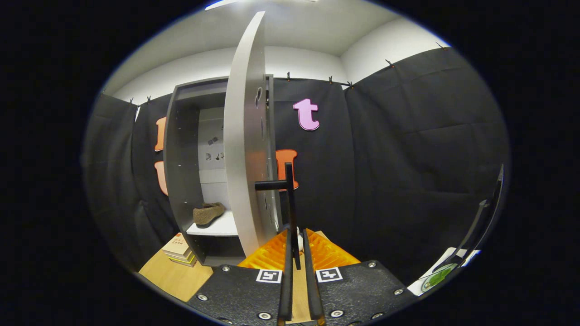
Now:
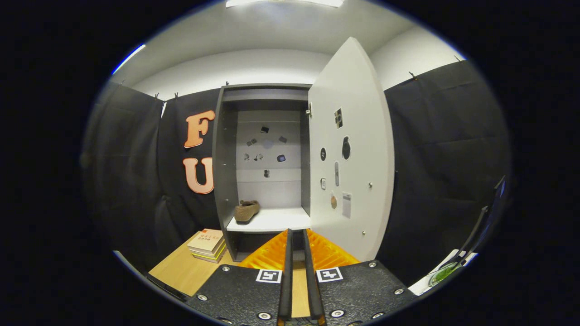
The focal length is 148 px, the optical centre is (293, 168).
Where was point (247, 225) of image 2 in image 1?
[207, 228]
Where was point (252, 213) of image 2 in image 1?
[212, 216]
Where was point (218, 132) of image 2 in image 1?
[168, 132]
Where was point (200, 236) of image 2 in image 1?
[173, 240]
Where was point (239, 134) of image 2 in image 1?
[200, 133]
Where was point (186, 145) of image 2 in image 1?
[156, 148]
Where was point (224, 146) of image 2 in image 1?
[179, 147]
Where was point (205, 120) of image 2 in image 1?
hidden
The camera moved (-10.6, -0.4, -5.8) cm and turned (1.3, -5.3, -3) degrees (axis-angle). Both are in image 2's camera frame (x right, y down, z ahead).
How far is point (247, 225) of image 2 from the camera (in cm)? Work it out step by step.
In image 1: (207, 228)
Lens distortion: too large to triangulate
Depth ≈ 50.6 cm
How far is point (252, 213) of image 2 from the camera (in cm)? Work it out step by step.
In image 1: (212, 216)
Lens distortion: too large to triangulate
Depth ≈ 55.6 cm
